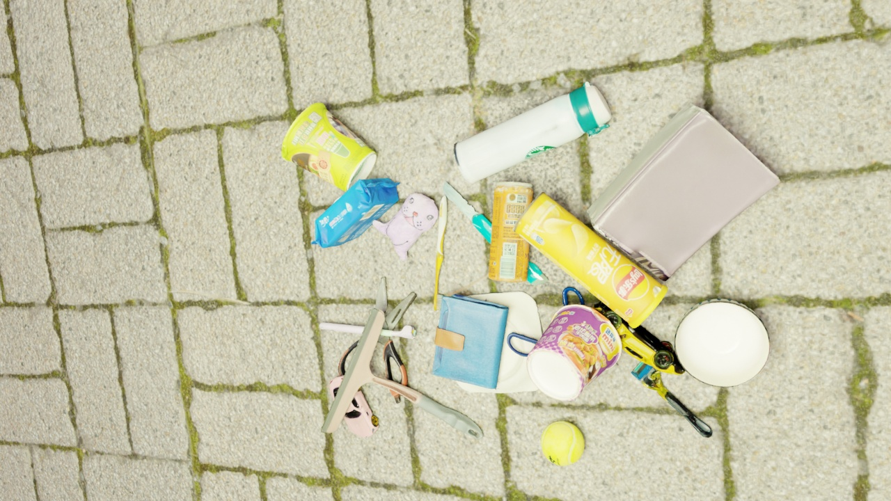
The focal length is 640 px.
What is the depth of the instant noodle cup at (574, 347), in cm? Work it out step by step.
Opposite edges: (601, 314), (547, 396)
Real size across the line of sight ≈ 13.5 cm
Apparent size = √((601 - 547)² + (396 - 314)²) = 98 px
Depth = focal length × real size / apparent size = 640 × 13.5 / 98 = 88.2 cm
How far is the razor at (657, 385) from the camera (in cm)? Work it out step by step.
Opposite edges: (636, 365), (712, 431)
Real size across the line of sight ≈ 14.4 cm
Apparent size = √((712 - 636)² + (431 - 365)²) = 101 px
Depth = focal length × real size / apparent size = 640 × 14.4 / 101 = 91.2 cm
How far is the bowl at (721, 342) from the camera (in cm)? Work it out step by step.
Opposite edges: (674, 342), (769, 342)
Real size across the line of sight ≈ 12.9 cm
Apparent size = 769 - 674 = 95 px
Depth = focal length × real size / apparent size = 640 × 12.9 / 95 = 86.9 cm
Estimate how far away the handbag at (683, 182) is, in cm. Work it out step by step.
Opposite edges: (735, 136), (621, 250)
Real size across the line of sight ≈ 21.3 cm
Apparent size = √((735 - 621)² + (250 - 136)²) = 161 px
Depth = focal length × real size / apparent size = 640 × 21.3 / 161 = 84.7 cm
